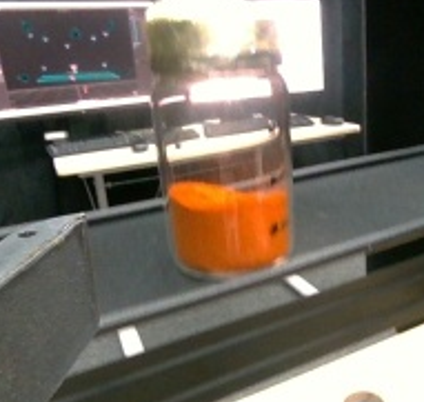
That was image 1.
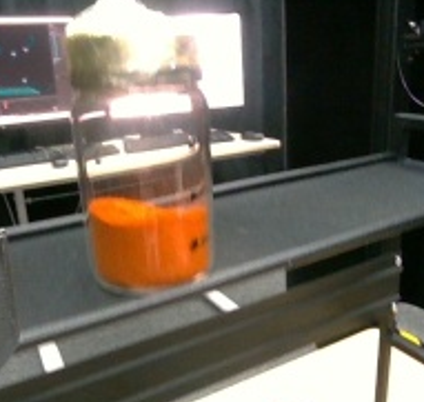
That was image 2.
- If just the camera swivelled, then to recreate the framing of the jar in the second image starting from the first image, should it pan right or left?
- Right
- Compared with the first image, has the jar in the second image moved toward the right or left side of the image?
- Left
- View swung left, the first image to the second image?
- No
